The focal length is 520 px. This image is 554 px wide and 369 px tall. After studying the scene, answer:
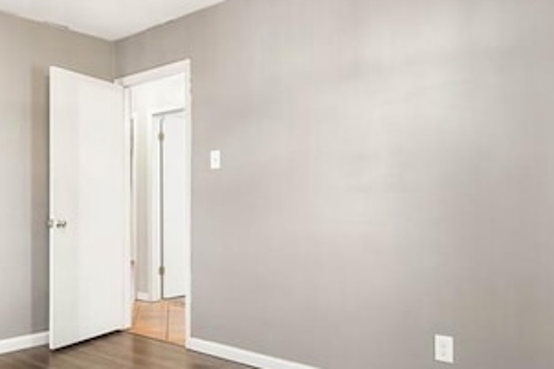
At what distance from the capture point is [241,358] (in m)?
3.52

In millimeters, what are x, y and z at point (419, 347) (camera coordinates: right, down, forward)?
(714, 864, 2893)

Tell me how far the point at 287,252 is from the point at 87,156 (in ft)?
5.76

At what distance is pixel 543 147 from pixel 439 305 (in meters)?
0.88

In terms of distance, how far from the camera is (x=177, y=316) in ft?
16.0

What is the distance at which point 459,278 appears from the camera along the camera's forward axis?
2808mm

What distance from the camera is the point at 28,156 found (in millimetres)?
3735

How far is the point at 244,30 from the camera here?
365cm

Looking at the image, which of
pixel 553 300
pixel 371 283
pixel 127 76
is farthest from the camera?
pixel 127 76

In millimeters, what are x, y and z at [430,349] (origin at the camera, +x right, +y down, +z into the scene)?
(759, 862, 2863)

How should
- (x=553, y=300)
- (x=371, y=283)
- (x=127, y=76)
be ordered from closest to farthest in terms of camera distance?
(x=553, y=300) → (x=371, y=283) → (x=127, y=76)

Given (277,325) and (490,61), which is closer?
(490,61)

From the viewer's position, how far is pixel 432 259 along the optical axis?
289 centimetres

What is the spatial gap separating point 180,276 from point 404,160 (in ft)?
12.1

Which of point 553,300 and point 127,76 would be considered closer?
point 553,300

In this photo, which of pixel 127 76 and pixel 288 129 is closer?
pixel 288 129

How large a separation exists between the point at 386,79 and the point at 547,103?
0.77 metres

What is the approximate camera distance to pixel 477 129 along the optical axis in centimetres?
280

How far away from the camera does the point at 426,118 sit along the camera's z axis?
2946mm

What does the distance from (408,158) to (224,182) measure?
1.28 m

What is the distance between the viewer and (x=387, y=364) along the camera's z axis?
9.77 ft

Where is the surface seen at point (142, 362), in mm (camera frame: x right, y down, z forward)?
(-924, 1221, 3380)

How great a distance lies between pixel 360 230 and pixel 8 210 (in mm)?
2495
